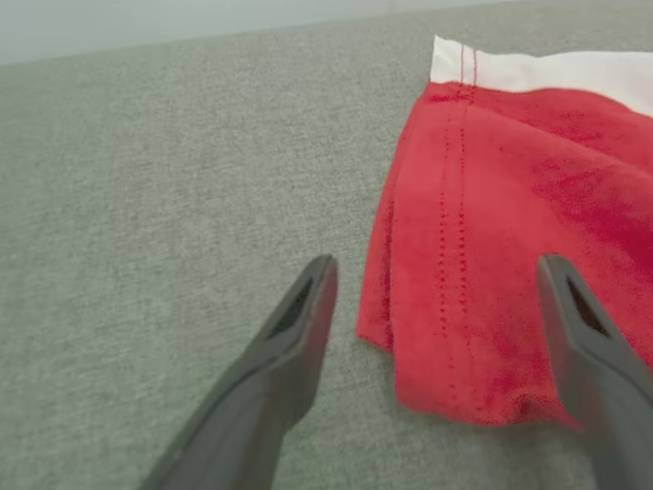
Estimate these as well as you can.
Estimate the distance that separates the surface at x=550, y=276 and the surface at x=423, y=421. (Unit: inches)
It's about 1.8 inches.
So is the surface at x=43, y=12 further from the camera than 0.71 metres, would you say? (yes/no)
no
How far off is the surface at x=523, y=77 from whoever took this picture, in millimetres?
The surface at x=523, y=77 sits about 167 millimetres away.
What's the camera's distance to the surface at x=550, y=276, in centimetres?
I'd say 9.1 centimetres.
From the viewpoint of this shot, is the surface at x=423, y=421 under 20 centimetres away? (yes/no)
yes
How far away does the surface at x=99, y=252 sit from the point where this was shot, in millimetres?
Around 157 millimetres.
